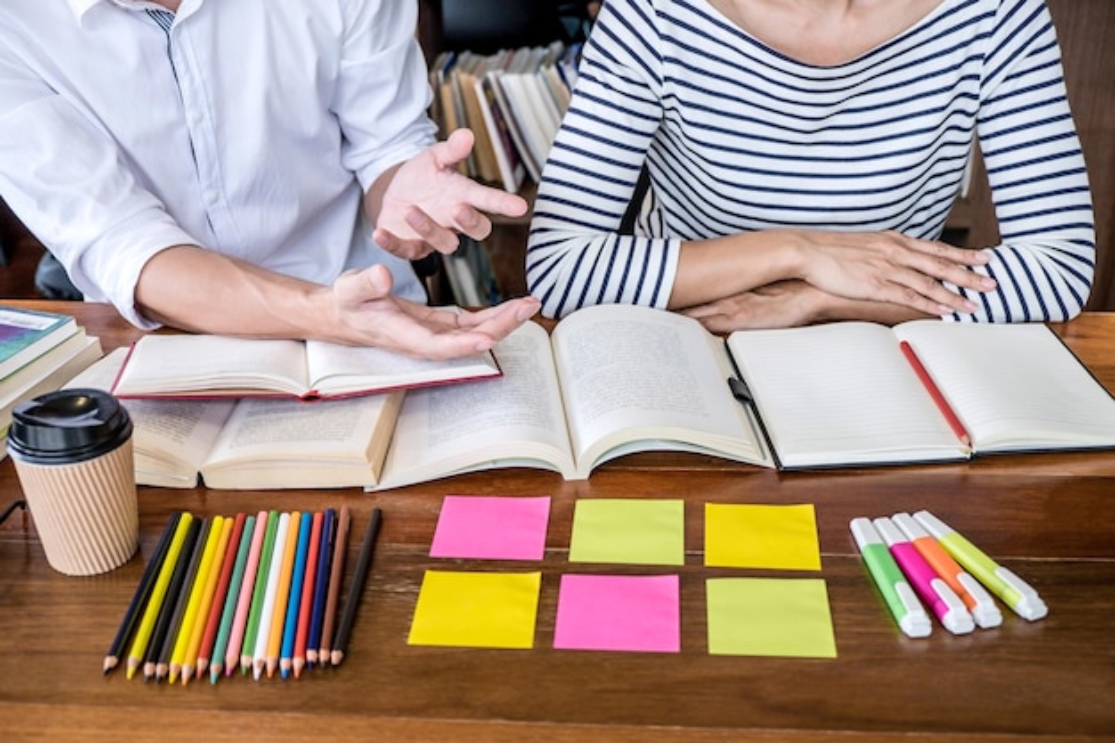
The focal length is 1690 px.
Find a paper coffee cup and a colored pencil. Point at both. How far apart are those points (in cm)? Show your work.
Paper coffee cup: at (77, 478), depth: about 108.1 cm
Colored pencil: at (296, 594), depth: about 107.1 cm
Gap in the image plane: about 15.9 cm
Depth gap = 108.1 - 107.1 = 1.0 cm
Distance = sqrt(gap in the image plane^2 + depth gap^2) = sqrt(15.9^2 + 1.0^2) = 15.9 cm
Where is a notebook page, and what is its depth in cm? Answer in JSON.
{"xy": [841, 396], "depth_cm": 128.1}
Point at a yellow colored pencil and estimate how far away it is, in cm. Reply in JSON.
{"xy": [157, 599], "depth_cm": 107.7}
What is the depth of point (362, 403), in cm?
126.1
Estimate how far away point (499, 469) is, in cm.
122.9
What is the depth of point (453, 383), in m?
1.28
